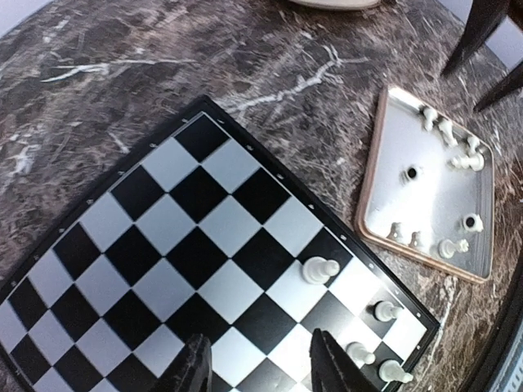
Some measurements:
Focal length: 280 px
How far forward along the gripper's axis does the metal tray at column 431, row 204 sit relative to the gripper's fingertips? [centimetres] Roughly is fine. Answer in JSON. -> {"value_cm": 15}
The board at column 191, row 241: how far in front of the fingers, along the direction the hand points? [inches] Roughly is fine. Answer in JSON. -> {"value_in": 4}
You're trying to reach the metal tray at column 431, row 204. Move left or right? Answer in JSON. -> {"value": "right"}
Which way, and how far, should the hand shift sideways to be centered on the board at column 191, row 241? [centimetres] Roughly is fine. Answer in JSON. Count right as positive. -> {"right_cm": -5}
